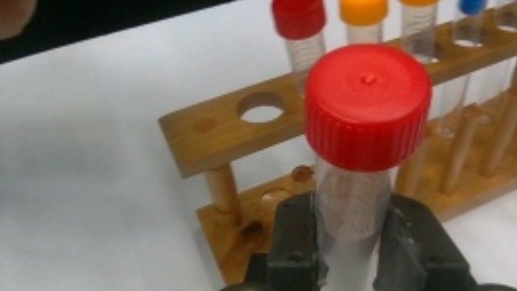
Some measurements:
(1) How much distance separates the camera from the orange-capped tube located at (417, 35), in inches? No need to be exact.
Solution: 8 in.
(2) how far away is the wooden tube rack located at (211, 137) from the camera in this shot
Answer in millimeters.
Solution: About 187 mm from the camera.
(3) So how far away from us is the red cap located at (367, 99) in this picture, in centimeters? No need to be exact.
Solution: Maybe 6 cm.
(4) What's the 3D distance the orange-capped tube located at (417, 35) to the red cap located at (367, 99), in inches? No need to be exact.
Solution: It's about 7 in.
